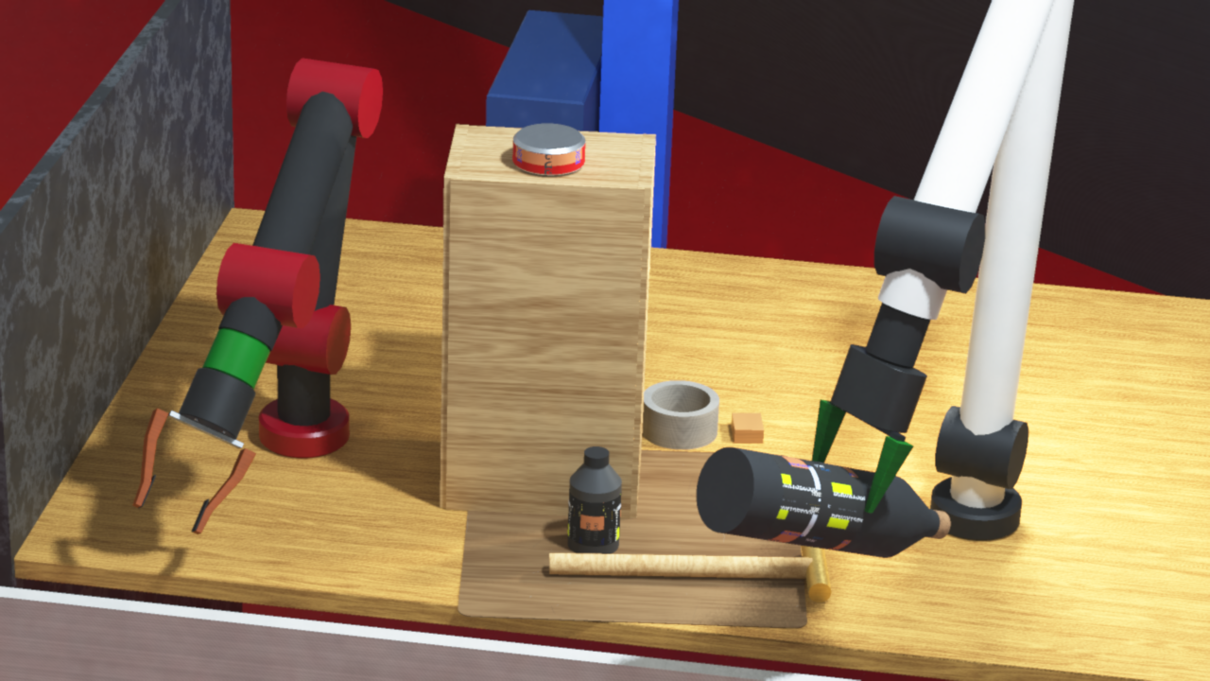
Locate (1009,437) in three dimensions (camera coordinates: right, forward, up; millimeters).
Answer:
(484, 3732, -116)

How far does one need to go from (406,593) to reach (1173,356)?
3.981 feet

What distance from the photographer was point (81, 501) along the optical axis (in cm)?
378.8

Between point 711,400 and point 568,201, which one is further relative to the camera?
point 711,400

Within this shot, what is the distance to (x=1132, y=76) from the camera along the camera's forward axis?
6.293m

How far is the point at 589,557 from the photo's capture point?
144.14 inches

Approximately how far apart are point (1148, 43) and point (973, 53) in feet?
9.729

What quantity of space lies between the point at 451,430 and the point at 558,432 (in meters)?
0.129

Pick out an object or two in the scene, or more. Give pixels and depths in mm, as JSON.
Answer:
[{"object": "can", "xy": [548, 149], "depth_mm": 3602}]

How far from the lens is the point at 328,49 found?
24.489ft

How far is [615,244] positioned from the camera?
3.629 metres

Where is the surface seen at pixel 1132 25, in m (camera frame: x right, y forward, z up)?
(1.061, 6.253, 0.633)

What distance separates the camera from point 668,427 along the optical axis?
394.6 centimetres

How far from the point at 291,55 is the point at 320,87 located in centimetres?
364.7

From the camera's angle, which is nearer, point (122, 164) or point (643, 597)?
point (643, 597)

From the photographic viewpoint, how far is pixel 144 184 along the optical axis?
4.075 meters

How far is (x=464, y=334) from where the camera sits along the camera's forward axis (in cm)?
369.1
